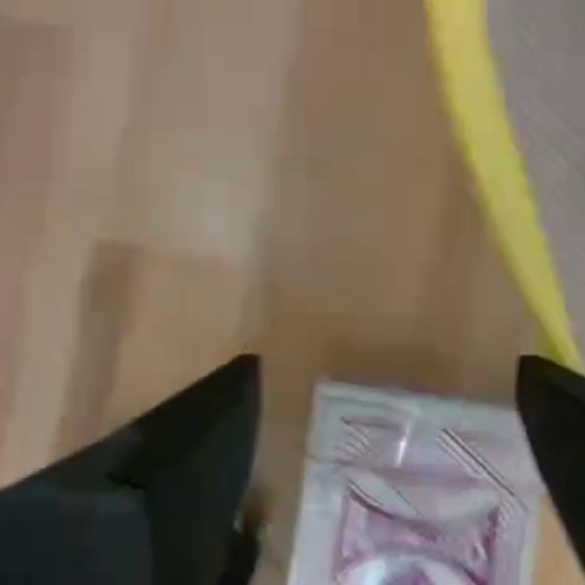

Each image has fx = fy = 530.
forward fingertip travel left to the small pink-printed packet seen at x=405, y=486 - 1 in
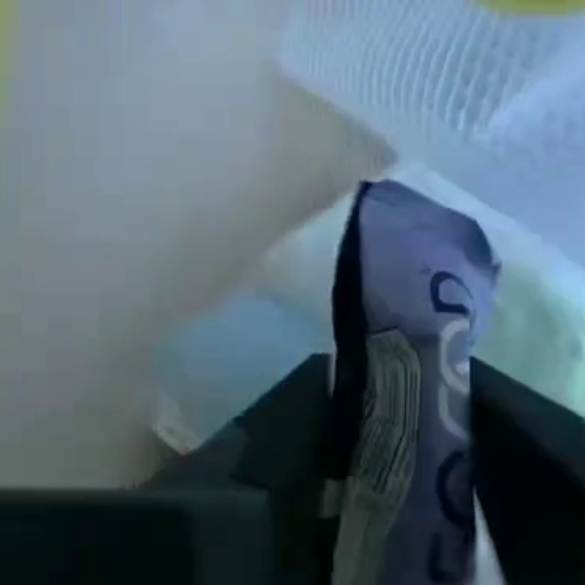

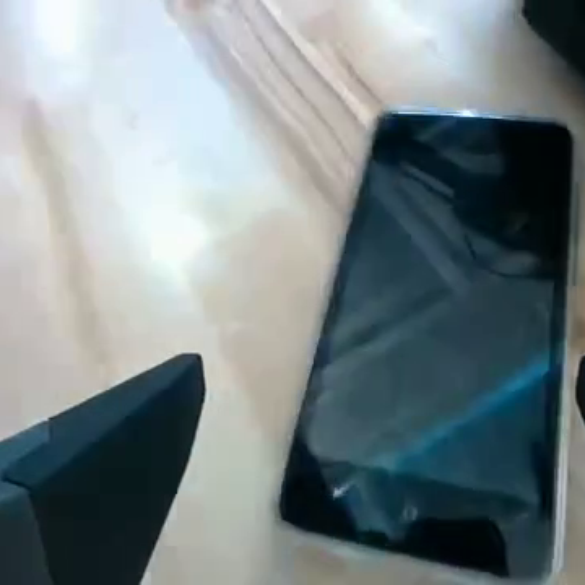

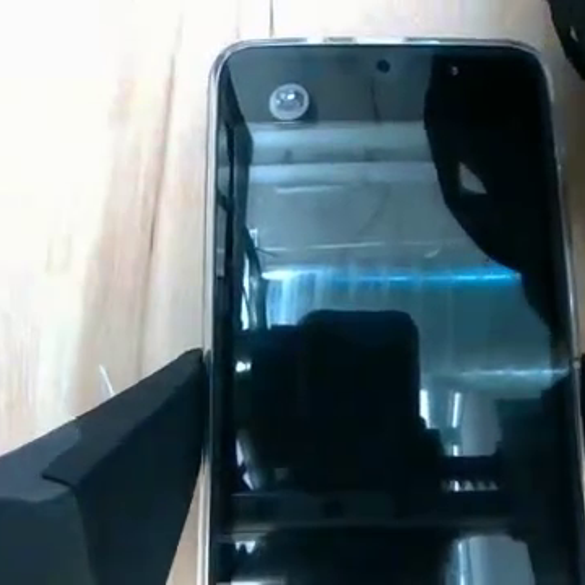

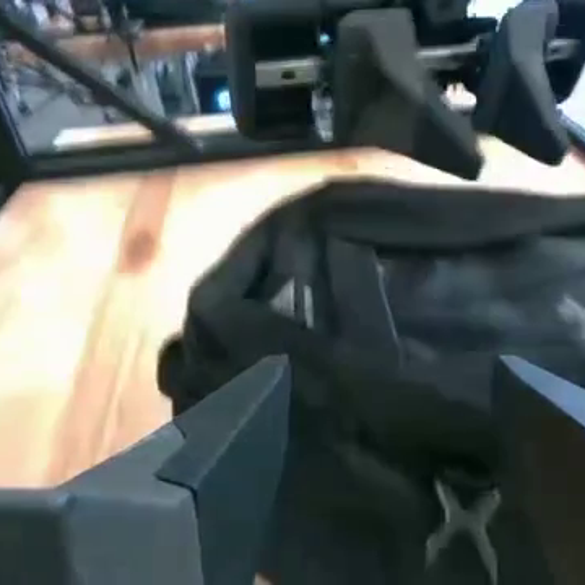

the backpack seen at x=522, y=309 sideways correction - right by 4 in
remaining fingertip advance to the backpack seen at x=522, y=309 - 9 in
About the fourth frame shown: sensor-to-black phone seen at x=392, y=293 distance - 4 in
